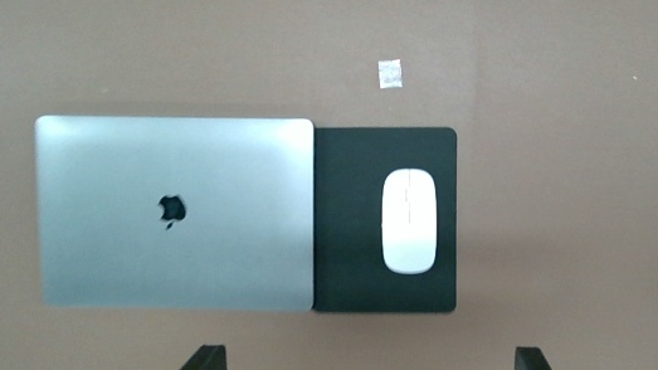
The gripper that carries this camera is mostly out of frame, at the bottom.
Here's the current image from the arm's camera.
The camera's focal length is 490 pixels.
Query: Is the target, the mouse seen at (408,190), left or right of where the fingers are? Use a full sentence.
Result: To center on the mouse seen at (408,190), the arm must translate right.
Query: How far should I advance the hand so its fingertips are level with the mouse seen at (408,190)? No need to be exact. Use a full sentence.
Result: The forward distance from the fingertips along the gripper's axis to the mouse seen at (408,190) is 15 in.
